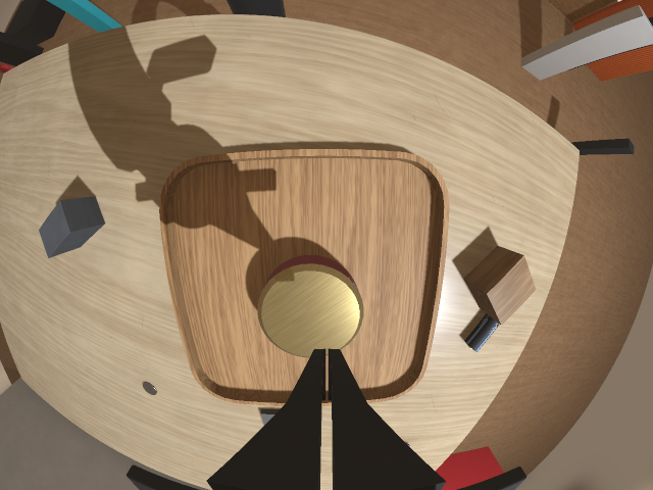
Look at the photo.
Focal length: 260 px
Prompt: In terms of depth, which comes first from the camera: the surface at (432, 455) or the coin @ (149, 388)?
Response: the coin @ (149, 388)

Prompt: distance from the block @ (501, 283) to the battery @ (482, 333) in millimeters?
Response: Approximately 74 millimeters.

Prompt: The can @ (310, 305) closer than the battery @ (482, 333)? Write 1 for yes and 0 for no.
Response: 1

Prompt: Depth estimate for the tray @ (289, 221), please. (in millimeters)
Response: Close to 211 millimeters.

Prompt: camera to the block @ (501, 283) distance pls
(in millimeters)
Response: Estimated at 192 millimeters.

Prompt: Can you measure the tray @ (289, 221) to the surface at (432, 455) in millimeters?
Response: My estimate is 445 millimeters.

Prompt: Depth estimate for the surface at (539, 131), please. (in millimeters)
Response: It's roughly 204 millimeters from the lens.

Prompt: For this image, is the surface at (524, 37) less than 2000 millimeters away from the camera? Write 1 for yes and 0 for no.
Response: 1

